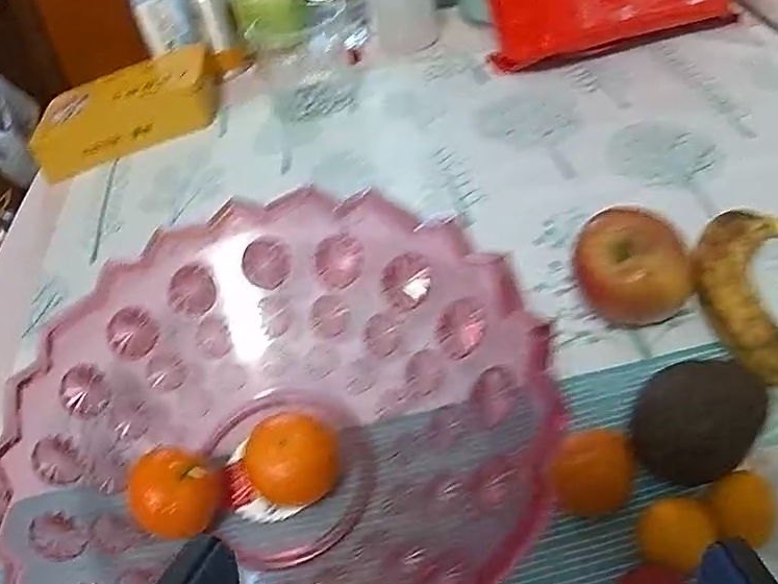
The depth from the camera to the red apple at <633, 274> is 12.4 inches.
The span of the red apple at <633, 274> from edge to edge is 2.4 inches.
